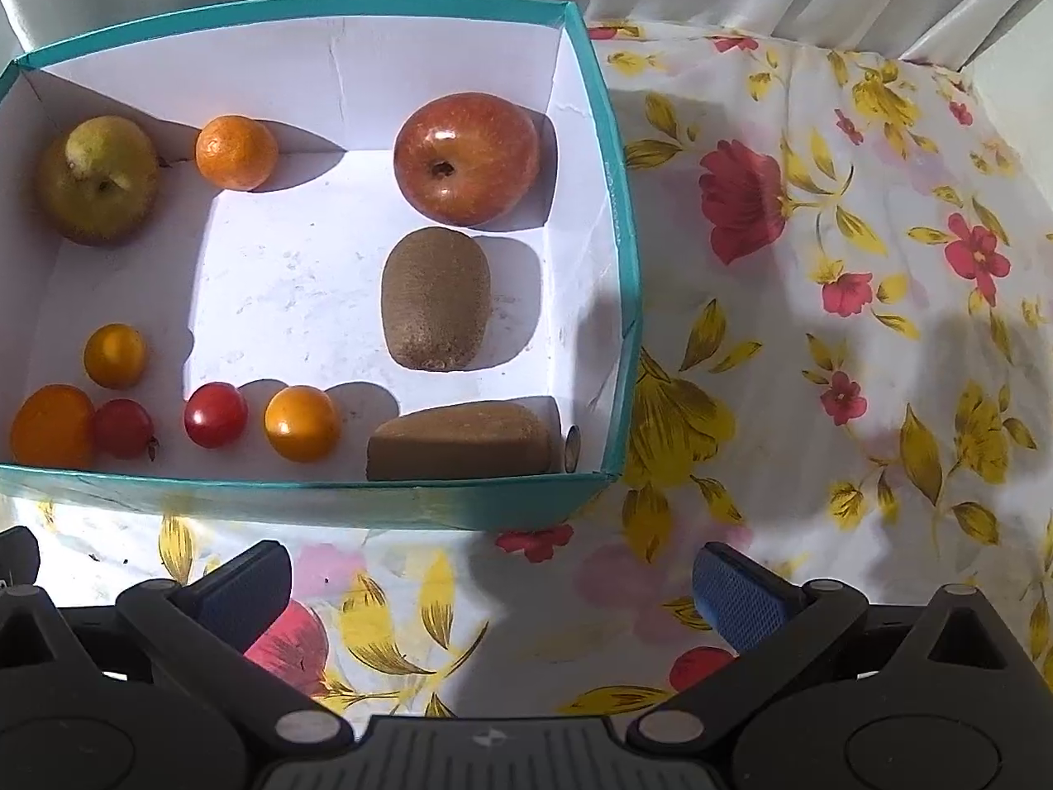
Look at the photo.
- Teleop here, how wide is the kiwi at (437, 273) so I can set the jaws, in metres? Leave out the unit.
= 0.047
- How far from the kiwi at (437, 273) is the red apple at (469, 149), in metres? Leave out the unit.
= 0.057
